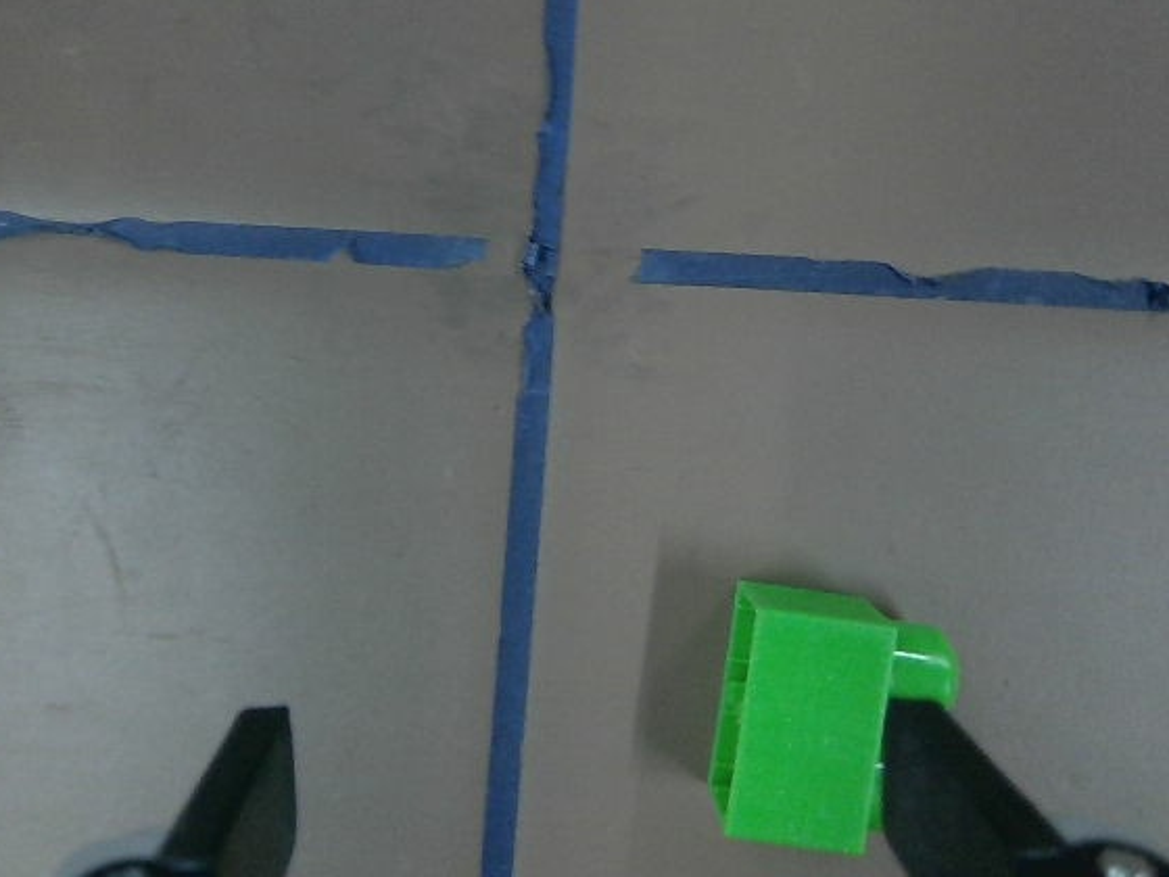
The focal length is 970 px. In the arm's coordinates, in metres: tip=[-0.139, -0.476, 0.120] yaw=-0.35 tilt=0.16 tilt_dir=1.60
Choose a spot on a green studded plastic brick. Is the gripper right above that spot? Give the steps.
Green studded plastic brick: pixel (815, 667)
Where the gripper would land: (580, 582)
Offset right in the picture ≈ 0.061 m
Offset up in the picture ≈ -0.017 m
Picture right, in the arm's axes = (cos(yaw), sin(yaw)) = (cos(-0.35), sin(-0.35)) = (0.939, -0.343)
Picture up, in the arm's axes = (-sin(yaw), cos(yaw)) = (0.343, 0.939)
Move = offset right * picture right + offset up * picture up = 0.061 * (0.939, -0.343) + (-0.017) * (0.343, 0.939) = (0.051, -0.037) m
Goal = tip + move = (-0.139, -0.476) + (0.051, -0.037) = (-0.088, -0.513) m
Length of the move = sqrt(0.051^2 + (-0.037)^2) = 0.063 m
Lined up (within 0.02 m)? 0.063 >= 0.02, so no
